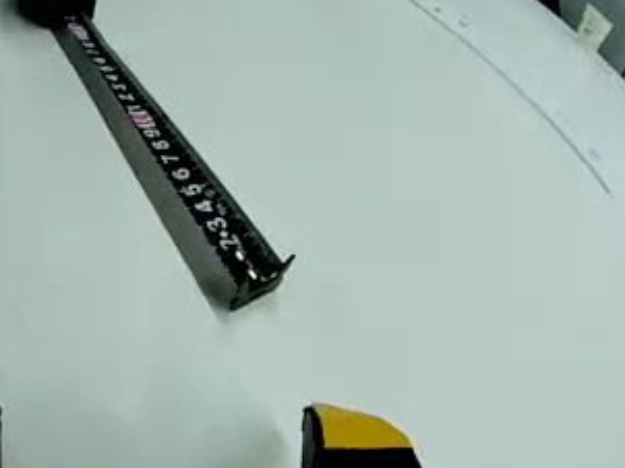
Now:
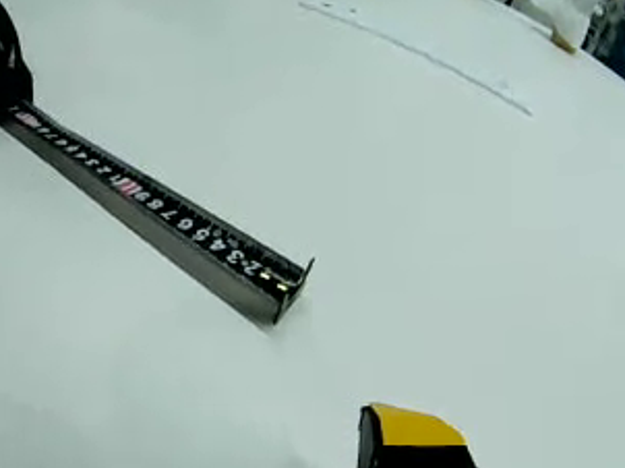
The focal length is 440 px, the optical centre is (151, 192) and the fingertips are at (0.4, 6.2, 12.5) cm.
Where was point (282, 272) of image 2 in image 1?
[257, 258]
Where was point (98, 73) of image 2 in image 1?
[172, 7]
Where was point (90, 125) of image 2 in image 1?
[138, 52]
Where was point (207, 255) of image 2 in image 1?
[188, 214]
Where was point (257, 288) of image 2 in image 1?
[224, 267]
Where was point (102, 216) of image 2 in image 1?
[110, 145]
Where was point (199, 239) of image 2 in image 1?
[188, 194]
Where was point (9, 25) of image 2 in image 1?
out of view
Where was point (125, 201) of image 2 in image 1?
[135, 135]
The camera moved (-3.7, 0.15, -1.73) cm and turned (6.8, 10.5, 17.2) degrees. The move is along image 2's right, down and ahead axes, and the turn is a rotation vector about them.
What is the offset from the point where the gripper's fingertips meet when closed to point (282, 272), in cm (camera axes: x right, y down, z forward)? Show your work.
Match in image 1: (257, 258)
Lens distortion: small
Corrected for the turn = (257, 258) rotated by (-6.8, -10.5, -17.2) degrees = (199, 287)
Parallax in x = 199 − 282 = -83 px
Pixels from centre = 199 − 151 = 48 px
Depth = (focal length × move right − pixels from centre × move ahead) / parallax = (440 × (-3.7) − 48 × (-1.73)) / (-83) = (-1628 − (-83.04)) / (-83) = -1544.96 / (-83) = 18.6 cm
Right of the camera ≈ 5.8 cm
Down from the camera ≈ 3.5 cm
Offset = (right, down, depth) − fingertips = (5.8, 3.5, 18.6) − (0.4, 6.2, 12.5) = (5.4, -2.7, 6.1) cm
Between the fingers? no
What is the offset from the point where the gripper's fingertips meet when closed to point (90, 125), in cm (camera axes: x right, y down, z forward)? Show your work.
Match in image 1: (138, 52)
Lens distortion: small
Corrected for the turn = (138, 52) rotated by (-6.8, -10.5, -17.2) degrees = (25, 126)
Parallax in x = 25 − 90 = -65 px
Pixels from centre = 25 − 151 = -126 px
Depth = (focal length × move right − pixels from centre × move ahead) / parallax = (440 × (-3.7) − (-126) × (-1.73)) / (-65) = (-1628 − 217.98) / (-65) = -1845.98 / (-65) = 28.4 cm
Right of the camera = (x − centre x) × depth / focal length = (90 − 151) × 28.4 / 440 = -3.9 cm
Down from the camera = (y − centre y) × depth / focal length = (125 − 192) × 28.4 / 440 = -4.3 cm
Offset = (right, down, depth) − fingertips = (-3.9, -4.3, 28.4) − (0.4, 6.2, 12.5) = (-4.3, -10.5, 15.9) cm
Between the fingers? no
